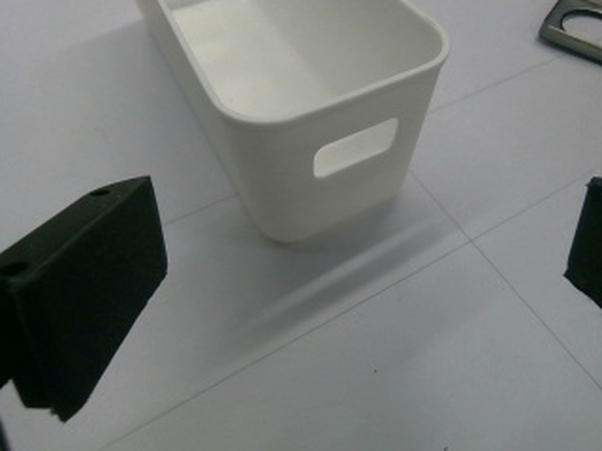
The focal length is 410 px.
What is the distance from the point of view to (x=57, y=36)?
342 millimetres

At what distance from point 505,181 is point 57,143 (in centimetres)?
28.0

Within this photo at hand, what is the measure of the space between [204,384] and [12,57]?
0.301 meters

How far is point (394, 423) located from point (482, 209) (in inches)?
4.93

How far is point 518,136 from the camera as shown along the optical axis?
25.1 centimetres

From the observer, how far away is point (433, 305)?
0.195 metres

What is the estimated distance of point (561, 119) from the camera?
25.8cm

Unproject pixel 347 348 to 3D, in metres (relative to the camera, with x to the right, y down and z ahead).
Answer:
(0.022, 0.057, 0.187)

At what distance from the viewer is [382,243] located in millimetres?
216

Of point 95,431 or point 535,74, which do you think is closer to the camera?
point 95,431

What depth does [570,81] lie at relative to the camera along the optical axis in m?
0.277

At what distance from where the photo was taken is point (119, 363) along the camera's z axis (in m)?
0.193

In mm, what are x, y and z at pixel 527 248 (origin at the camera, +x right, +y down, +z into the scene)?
(121, 13, 207)

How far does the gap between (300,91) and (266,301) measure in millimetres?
154

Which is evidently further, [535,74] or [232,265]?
[535,74]

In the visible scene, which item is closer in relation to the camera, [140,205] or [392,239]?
[140,205]

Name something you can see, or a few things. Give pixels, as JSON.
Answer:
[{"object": "white bin", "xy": [301, 104]}]

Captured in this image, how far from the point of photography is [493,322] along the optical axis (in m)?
0.188
